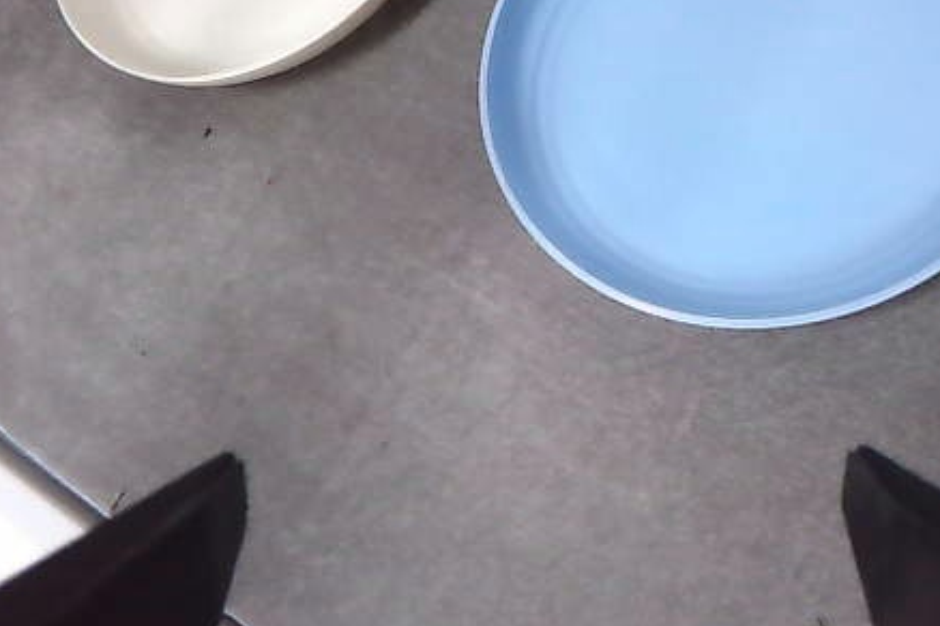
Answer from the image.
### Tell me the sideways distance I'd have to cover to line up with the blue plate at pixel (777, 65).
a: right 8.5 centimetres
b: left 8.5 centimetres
a

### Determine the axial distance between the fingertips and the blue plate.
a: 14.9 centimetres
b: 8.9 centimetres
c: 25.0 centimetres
c

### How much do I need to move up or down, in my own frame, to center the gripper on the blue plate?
Up 0.7 centimetres

